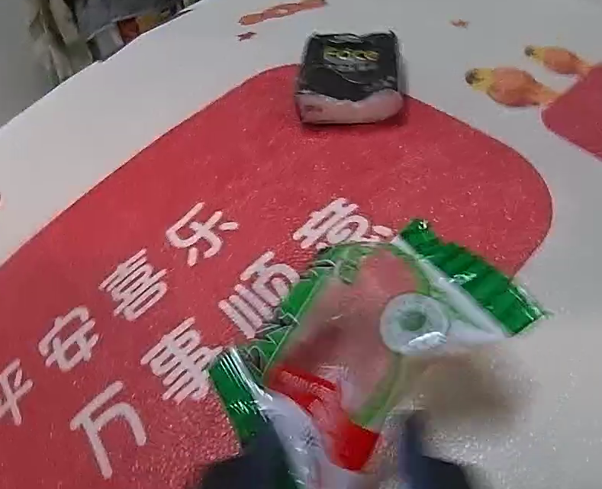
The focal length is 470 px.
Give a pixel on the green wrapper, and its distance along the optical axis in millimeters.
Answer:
(375, 345), 115 millimeters

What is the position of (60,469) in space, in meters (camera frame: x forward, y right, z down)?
(0.132, -0.084, 0.074)

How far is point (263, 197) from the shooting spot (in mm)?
190

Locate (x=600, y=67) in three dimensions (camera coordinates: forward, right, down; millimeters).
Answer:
(214, 165, -107)

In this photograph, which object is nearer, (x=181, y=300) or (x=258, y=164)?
(x=181, y=300)

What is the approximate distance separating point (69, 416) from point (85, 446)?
1.4 centimetres

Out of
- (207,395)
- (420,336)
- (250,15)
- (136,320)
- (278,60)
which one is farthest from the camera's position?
(250,15)

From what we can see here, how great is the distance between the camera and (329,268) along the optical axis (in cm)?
13.3

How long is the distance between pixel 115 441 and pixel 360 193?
4.99 inches

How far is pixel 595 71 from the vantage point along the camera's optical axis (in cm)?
21.2

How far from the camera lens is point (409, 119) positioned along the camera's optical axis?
8.06 inches

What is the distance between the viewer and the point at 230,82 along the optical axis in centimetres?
25.4

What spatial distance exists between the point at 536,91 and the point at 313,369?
0.180m

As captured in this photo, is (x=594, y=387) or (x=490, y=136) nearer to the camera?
(x=594, y=387)

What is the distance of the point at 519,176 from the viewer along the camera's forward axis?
17.2cm

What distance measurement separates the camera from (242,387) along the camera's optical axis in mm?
126

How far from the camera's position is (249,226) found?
18.1 centimetres

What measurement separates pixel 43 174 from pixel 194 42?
13.7 centimetres
